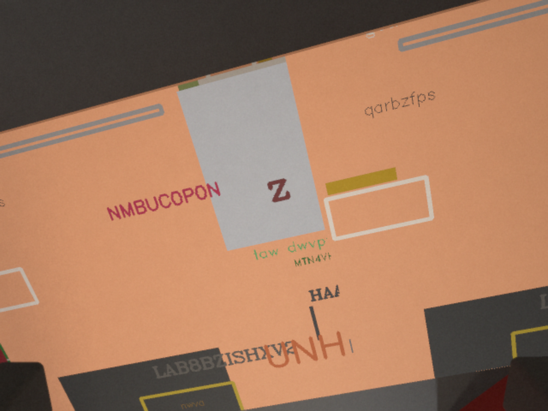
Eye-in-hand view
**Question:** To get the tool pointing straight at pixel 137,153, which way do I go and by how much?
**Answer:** Move the gripper 0.054 m to the left and 0.033 m up.

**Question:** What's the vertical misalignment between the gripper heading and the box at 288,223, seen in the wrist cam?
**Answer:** 0.005 m up in the tool frame.

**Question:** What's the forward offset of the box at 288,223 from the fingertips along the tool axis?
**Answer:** 0.086 m from the fingertips.

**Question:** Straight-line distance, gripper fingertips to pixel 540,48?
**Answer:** 0.140 m, roughly.

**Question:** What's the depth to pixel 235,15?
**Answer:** It's roughly 0.178 m from the lens.

